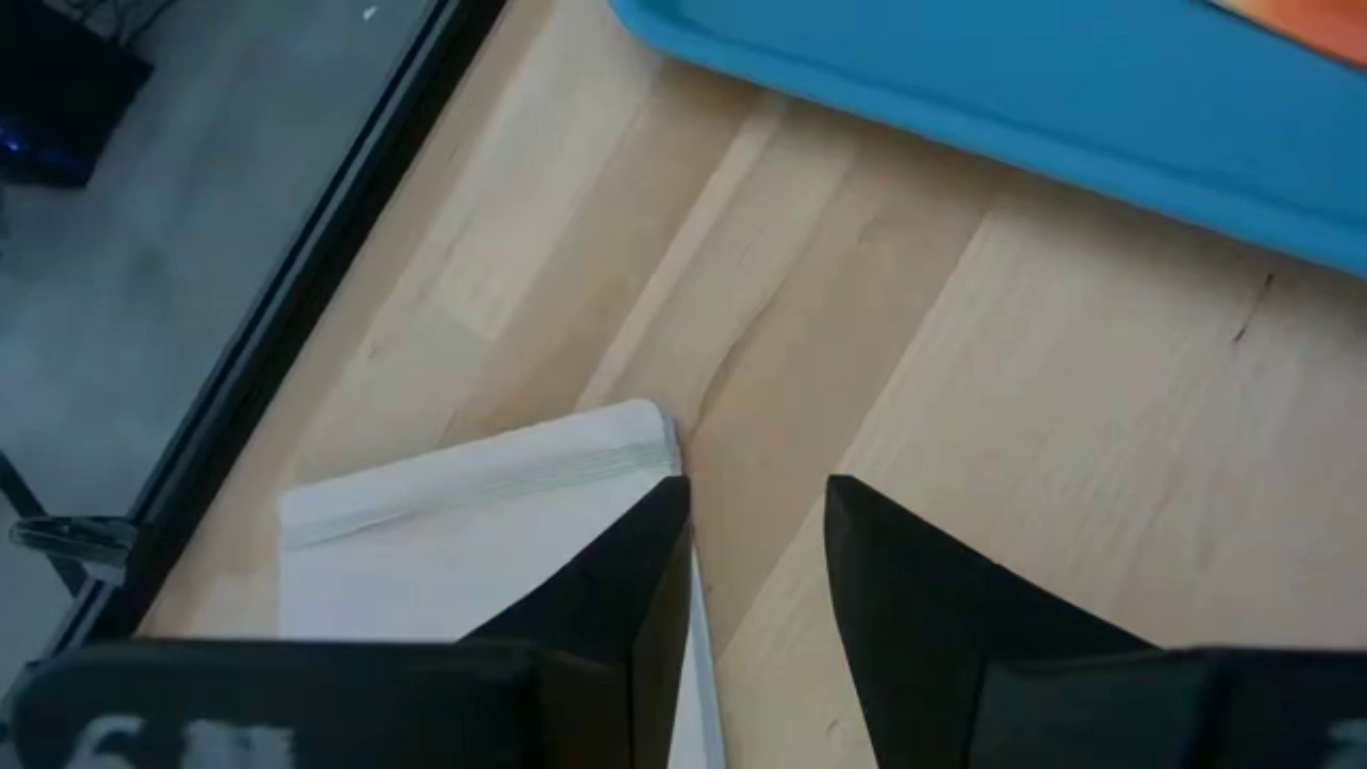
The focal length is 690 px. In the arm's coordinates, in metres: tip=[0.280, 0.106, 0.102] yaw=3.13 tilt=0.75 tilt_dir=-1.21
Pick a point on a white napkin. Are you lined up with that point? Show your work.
White napkin: at (481, 543)
Spot straight below the gripper: (844, 569)
Gap right in the picture ≈ -0.130 m
Gap up in the picture ≈ 0.013 m
Picture right, in the arm's axes = (cos(yaw), sin(yaw)) = (cos(3.13), sin(3.13)) = (-1.000, 0.012)
Picture up, in the arm's axes = (-sin(yaw), cos(yaw)) = (-0.012, -1.000)
Move = gap right × picture right + gap up × picture up = -0.130 × (-1.000, 0.012) + 0.013 × (-0.012, -1.000) = (0.130, -0.015) m
New position = tip + move = (0.280, 0.106) + (0.130, -0.015) = (0.410, 0.091) m
Length of the move = √(0.130² + (-0.015)²) = 0.131 m
Lined up (within 0.02 m)? 0.131 ≥ 0.02, so no
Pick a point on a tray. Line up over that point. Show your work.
Tray: at (1026, 88)
Spot straight below the gripper: (844, 569)
Gap right in the picture ≈ 0.071 m
Gap up in the picture ≈ 0.146 m
Picture right, in the arm's axes = (cos(yaw), sin(yaw)) = (cos(3.13), sin(3.13)) = (-1.000, 0.012)
Picture up, in the arm's axes = (-sin(yaw), cos(yaw)) = (-0.012, -1.000)
Move = gap right × picture right + gap up × picture up = 0.071 × (-1.000, 0.012) + 0.146 × (-0.012, -1.000) = (-0.073, -0.145) m
New position = tip + move = (0.280, 0.106) + (-0.073, -0.145) = (0.207, -0.039) m
Length of the move = √((-0.073)² + (-0.145)²) = 0.162 m
Lined up before moving (within 0.02 m)? 0.162 ≥ 0.02, so no
